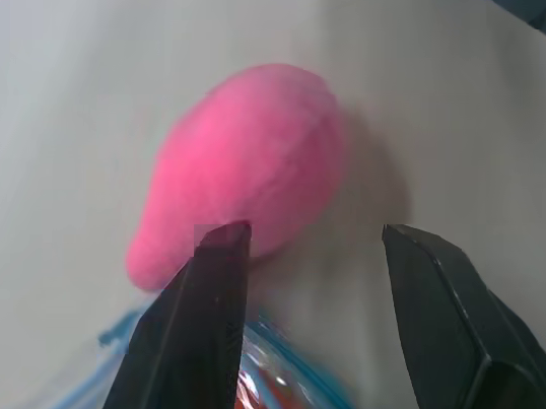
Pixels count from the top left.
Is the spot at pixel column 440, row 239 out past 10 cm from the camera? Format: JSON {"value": false}
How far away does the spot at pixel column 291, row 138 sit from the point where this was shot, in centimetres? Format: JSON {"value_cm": 11.7}
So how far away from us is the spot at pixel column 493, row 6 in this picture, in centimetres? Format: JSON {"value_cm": 18.9}
